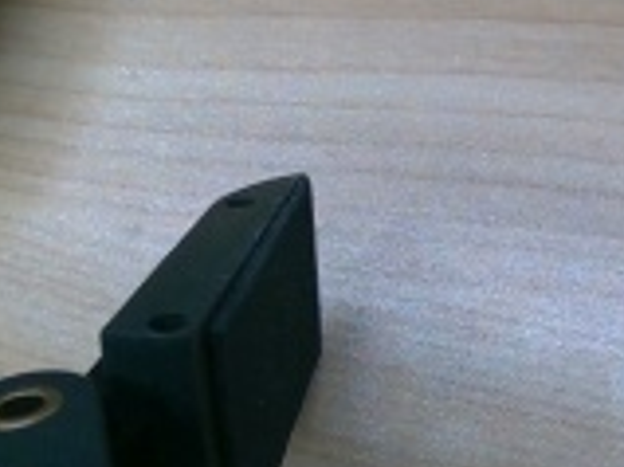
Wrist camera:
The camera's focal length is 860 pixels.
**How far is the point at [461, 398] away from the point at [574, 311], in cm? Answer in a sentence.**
A string stretched from the point at [461, 398] to the point at [574, 311] would measure 1.9 cm.

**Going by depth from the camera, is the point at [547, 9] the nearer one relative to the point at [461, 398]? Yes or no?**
no

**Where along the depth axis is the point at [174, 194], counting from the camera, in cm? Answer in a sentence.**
Measured from the camera, the point at [174, 194] is 12.7 cm away.

